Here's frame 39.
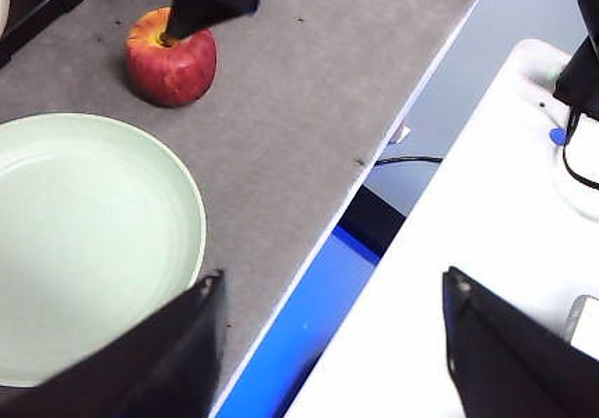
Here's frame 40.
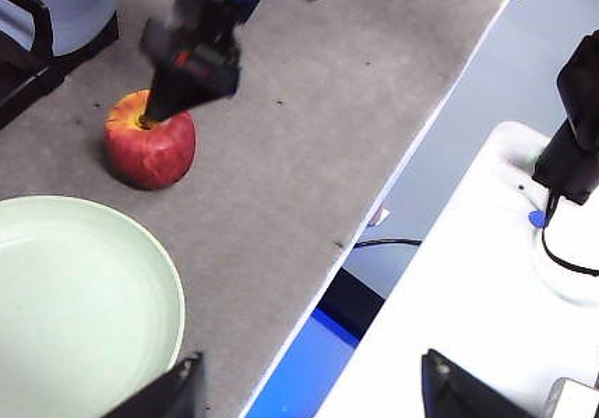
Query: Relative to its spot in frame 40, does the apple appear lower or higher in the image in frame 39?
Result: Higher.
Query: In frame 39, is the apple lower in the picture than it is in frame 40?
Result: No.
